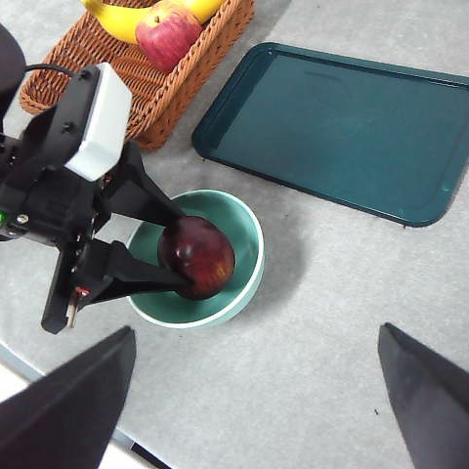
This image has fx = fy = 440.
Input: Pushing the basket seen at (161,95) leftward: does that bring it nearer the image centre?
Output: No.
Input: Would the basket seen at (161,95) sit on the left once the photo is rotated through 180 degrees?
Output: No.
